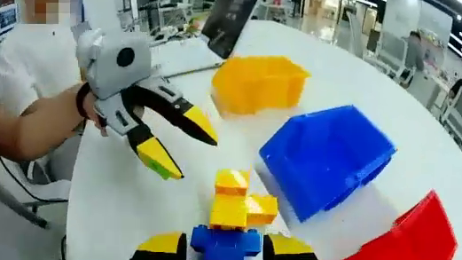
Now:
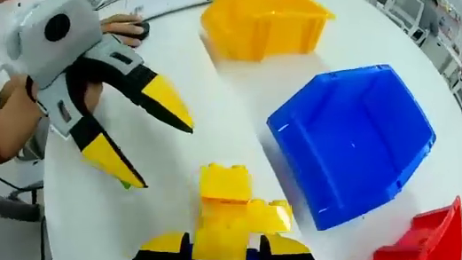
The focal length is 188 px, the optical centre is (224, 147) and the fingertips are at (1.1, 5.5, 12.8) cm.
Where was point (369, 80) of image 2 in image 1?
[334, 116]
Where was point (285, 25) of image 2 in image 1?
[274, 84]
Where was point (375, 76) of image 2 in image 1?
[339, 113]
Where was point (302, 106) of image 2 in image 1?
[283, 140]
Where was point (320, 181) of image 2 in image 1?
[299, 190]
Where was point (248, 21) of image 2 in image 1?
[246, 82]
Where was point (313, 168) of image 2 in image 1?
[294, 182]
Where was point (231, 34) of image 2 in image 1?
[233, 92]
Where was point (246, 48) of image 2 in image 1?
[244, 103]
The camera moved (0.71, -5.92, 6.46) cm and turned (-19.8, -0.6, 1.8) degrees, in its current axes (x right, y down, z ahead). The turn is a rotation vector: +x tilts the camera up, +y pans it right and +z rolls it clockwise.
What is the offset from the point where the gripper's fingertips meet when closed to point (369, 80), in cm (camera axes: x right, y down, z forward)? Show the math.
Match in image 1: (334, 116)
Lens distortion: too large to triangulate
Estimated depth ≈ 15.5 cm
Right of the camera ≈ 16.4 cm
Down from the camera ≈ -7.6 cm
From the fingertips = (right, down, depth) − fingertips = (16.4, -7.6, 15.5) − (1.1, 5.5, 12.8) = (15.3, -13.1, 2.7) cm
Between the fingers? no
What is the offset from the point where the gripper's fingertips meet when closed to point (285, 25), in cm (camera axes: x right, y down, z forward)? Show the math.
Match in image 1: (274, 84)
Lens distortion: too large to triangulate
Estimated depth ≈ 19.7 cm
Right of the camera ≈ 7.9 cm
Down from the camera ≈ -15.9 cm
From the fingertips = (right, down, depth) − fingertips = (7.9, -15.9, 19.7) − (1.1, 5.5, 12.8) = (6.8, -21.4, 6.9) cm
Between the fingers? no
